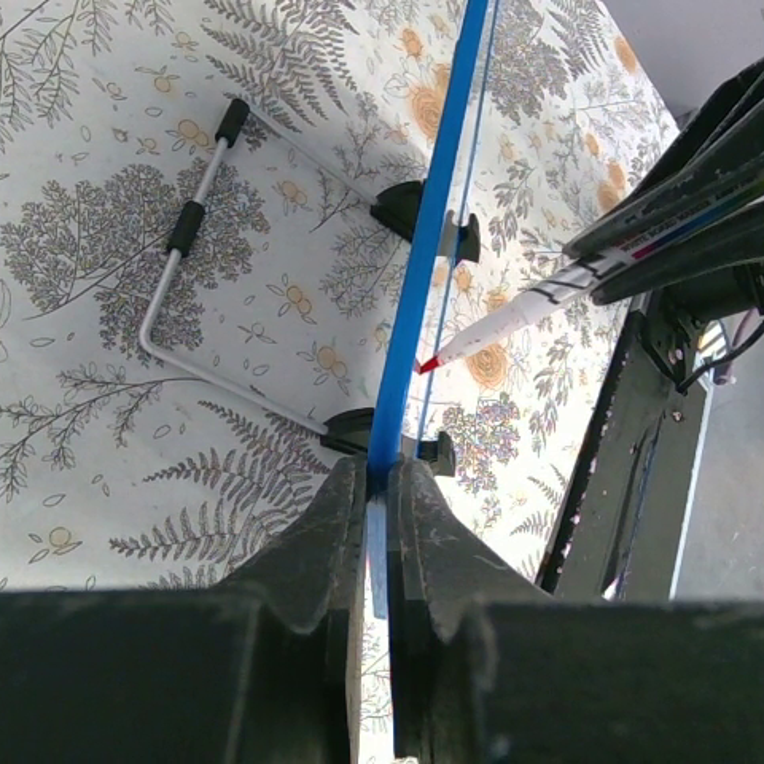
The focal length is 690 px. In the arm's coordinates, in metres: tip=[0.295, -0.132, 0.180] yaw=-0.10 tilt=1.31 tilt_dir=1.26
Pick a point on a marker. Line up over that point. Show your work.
Marker: at (573, 282)
Going straight down, the gripper lands at: (123, 551)
Error right in the picture ≈ 0.061 m
Error up in the picture ≈ 0.065 m
Picture right, in the arm's axes = (cos(yaw), sin(yaw)) = (cos(-0.10), sin(-0.10)) = (0.995, -0.100)
Picture up, in the arm's axes = (-sin(yaw), cos(yaw)) = (0.100, 0.995)
Move = error right × picture right + error up × picture up = 0.061 × (0.995, -0.100) + 0.065 × (0.100, 0.995) = (0.067, 0.059) m
Target = tip + move = (0.295, -0.132) + (0.067, 0.059) = (0.362, -0.073) m
Distance to move = √(0.067² + 0.059²) = 0.089 m
Lined up before moving (within 0.02 m)? 0.089 ≥ 0.02, so no
